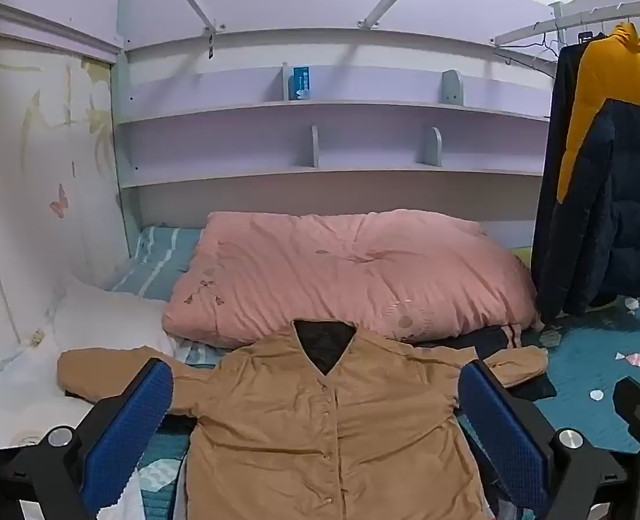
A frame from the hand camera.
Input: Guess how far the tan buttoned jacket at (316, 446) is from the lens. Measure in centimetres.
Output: 54.5 centimetres
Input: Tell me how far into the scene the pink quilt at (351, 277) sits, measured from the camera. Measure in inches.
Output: 34.4 inches
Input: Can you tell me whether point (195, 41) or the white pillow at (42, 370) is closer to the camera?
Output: the white pillow at (42, 370)
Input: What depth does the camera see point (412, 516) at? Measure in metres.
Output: 0.408 metres
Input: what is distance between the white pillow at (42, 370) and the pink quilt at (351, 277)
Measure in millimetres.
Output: 766 millimetres
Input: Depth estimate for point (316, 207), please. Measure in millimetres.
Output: 1356 millimetres
